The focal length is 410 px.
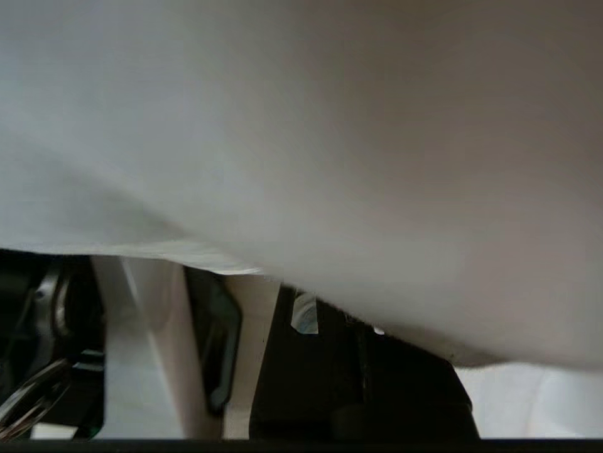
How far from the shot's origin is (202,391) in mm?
494

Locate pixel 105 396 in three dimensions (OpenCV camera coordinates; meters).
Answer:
(-0.226, 0.195, 0.469)

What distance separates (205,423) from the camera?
503mm

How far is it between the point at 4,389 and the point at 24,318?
0.853ft

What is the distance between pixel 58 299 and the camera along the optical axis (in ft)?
1.58

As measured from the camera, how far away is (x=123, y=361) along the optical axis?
0.45 meters

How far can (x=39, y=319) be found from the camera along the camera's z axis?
0.48m

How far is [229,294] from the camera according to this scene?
465mm

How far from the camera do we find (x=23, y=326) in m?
0.48

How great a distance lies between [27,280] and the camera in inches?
18.51

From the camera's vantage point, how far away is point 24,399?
0.24 metres

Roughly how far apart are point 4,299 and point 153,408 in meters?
0.21

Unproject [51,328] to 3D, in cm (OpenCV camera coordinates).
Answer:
(-29.9, 12.2, 48.6)

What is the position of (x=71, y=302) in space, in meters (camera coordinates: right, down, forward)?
(-0.279, 0.093, 0.495)
